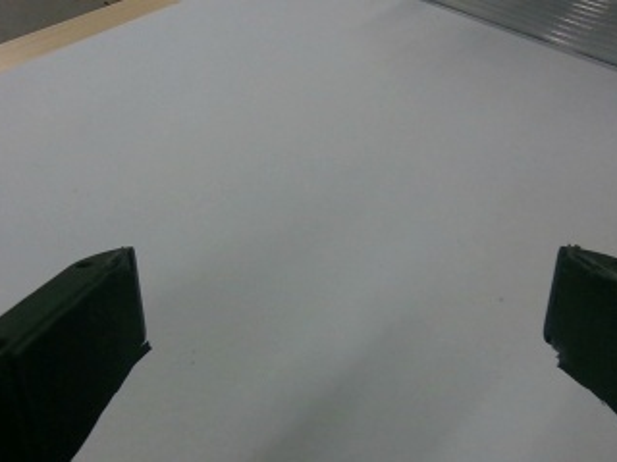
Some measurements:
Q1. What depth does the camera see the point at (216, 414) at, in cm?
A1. 15.7

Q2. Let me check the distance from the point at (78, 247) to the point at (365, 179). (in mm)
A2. 152

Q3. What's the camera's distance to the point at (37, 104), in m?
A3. 0.284

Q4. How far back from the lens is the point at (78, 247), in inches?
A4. 8.2

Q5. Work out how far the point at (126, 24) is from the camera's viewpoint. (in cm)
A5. 35.3

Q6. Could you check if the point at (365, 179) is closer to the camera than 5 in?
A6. No

